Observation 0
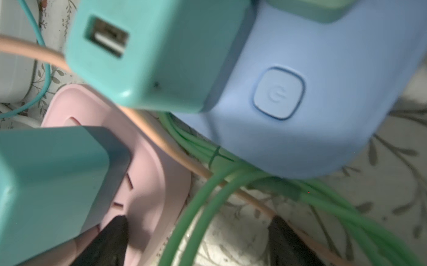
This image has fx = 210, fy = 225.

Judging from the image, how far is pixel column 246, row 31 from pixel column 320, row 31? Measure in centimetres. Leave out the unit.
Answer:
2.3
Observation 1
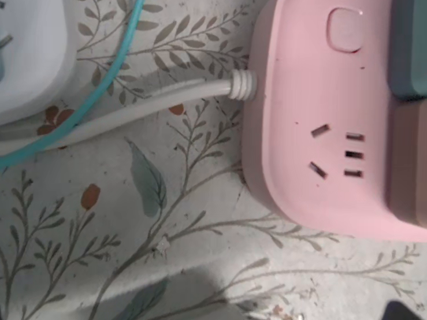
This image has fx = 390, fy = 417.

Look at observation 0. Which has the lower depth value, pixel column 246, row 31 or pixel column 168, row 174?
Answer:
pixel column 246, row 31
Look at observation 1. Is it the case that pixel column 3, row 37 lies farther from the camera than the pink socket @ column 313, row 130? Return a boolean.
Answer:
False
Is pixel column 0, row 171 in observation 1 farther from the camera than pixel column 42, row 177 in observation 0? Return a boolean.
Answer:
True
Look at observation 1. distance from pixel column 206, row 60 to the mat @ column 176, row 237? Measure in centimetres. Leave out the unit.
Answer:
7.1
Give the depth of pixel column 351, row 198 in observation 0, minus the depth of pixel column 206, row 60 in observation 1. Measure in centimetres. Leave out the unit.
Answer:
-7.4
